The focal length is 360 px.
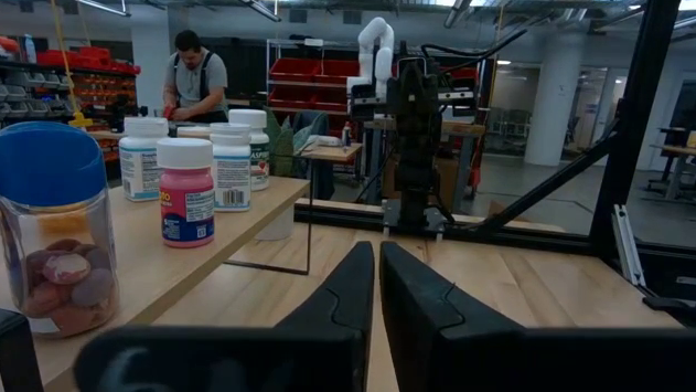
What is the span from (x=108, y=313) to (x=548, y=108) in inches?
225.20

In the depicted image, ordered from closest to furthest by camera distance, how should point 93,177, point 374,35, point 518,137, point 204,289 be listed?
point 93,177
point 204,289
point 374,35
point 518,137

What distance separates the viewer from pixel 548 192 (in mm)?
689

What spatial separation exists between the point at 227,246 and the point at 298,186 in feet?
0.658

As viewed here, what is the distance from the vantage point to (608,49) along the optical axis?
475.8 cm

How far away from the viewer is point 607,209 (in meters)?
0.677

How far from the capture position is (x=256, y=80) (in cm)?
464.1

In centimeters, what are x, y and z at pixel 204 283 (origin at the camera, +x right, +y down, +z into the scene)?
(-20.1, 12.2, 49.9)

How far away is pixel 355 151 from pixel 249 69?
9.564 feet

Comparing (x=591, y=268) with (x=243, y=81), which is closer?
(x=591, y=268)

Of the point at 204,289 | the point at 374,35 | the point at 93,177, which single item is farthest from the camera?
the point at 374,35

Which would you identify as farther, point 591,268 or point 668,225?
point 668,225

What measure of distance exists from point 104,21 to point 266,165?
222.65 inches

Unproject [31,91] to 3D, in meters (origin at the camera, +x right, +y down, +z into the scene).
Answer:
(-2.766, -0.915, 3.100)

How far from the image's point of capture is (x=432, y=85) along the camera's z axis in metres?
0.523

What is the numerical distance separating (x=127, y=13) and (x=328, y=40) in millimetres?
2632

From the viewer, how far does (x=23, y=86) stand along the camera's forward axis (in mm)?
3037

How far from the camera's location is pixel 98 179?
0.164m

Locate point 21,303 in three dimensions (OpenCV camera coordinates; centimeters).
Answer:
(-14.4, 4.7, 15.6)

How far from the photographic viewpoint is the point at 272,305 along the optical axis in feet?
1.510

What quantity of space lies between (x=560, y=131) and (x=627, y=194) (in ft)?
16.325

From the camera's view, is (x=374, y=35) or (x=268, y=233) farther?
(x=374, y=35)

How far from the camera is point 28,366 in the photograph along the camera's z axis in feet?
0.417
